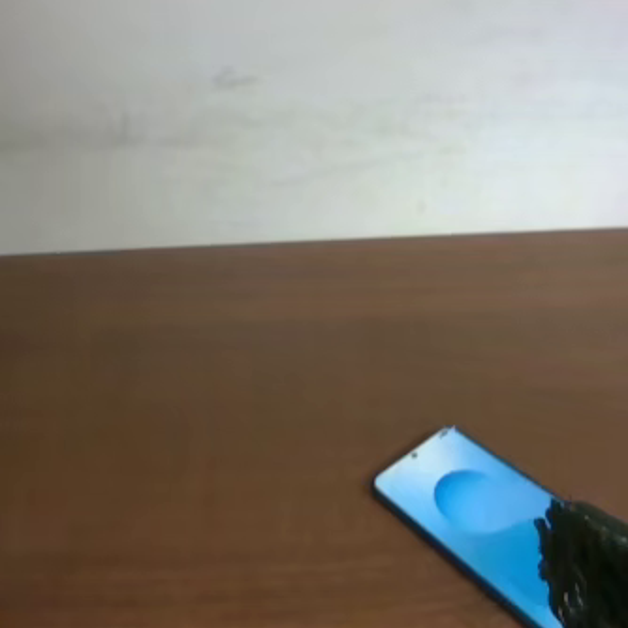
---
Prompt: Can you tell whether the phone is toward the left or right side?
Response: right

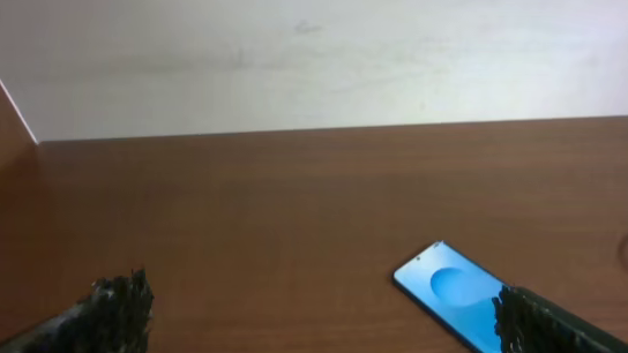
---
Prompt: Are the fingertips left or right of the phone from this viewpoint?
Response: left

